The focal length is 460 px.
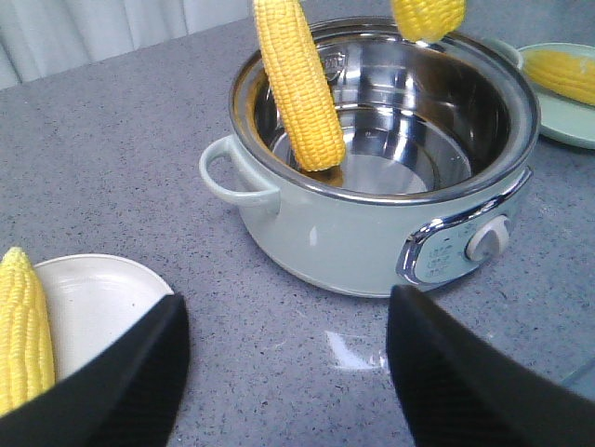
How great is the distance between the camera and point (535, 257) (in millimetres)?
403

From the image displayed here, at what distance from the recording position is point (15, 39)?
1.916 feet

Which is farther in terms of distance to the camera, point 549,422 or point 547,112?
point 547,112

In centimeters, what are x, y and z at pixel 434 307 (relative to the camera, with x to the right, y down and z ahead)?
(3.3, 2.3, 10.3)

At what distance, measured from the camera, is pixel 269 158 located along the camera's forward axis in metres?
0.321

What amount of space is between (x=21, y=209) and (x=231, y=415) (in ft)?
0.988

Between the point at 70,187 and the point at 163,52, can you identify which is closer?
the point at 70,187

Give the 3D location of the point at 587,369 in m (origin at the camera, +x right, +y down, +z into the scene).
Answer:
(0.224, 0.124, 0.341)

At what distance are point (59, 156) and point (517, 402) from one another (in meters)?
0.531

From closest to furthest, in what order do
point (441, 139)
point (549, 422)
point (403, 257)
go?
1. point (549, 422)
2. point (403, 257)
3. point (441, 139)

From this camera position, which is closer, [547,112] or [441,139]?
[441,139]

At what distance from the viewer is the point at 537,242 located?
1.356 feet

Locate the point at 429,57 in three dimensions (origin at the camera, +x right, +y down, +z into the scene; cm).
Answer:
(13.4, -13.6, 42.7)

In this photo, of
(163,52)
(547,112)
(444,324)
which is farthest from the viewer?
(163,52)

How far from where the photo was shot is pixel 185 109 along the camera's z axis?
0.559m

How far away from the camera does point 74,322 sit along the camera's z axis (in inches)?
14.95

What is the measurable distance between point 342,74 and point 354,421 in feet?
1.013

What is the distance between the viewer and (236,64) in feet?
2.020

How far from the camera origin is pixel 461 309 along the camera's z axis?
1.214 ft

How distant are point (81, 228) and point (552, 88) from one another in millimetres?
556

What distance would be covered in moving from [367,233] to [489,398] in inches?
9.41

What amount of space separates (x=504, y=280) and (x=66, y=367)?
360 mm

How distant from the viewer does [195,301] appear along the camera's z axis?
387 millimetres
